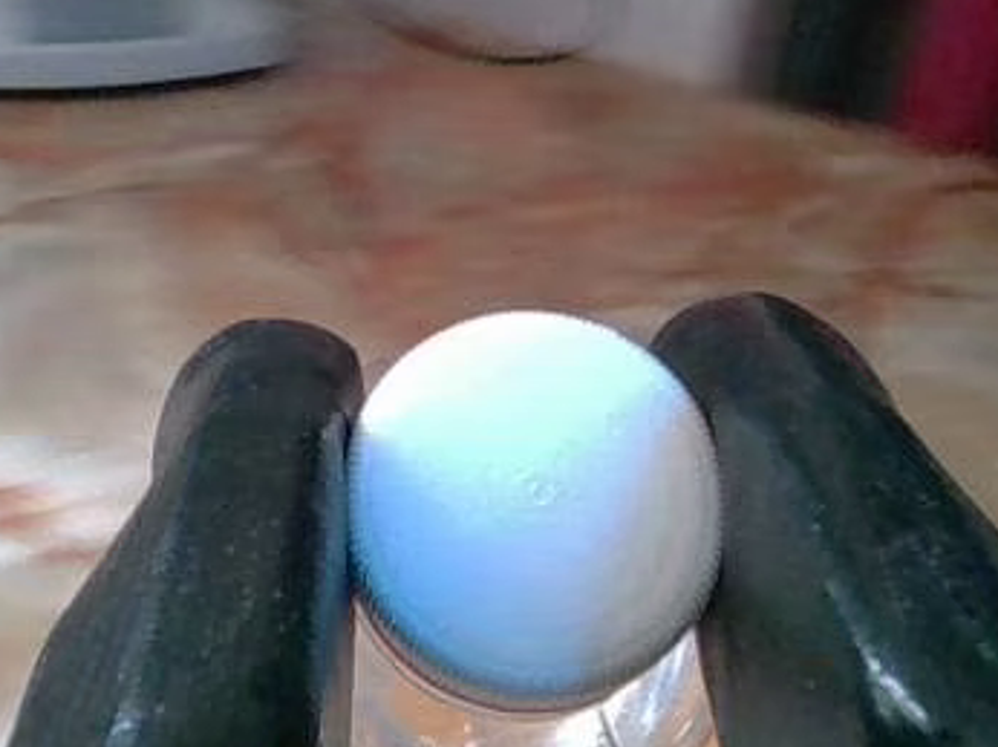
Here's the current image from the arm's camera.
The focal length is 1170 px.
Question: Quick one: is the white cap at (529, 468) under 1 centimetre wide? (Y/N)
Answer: N.

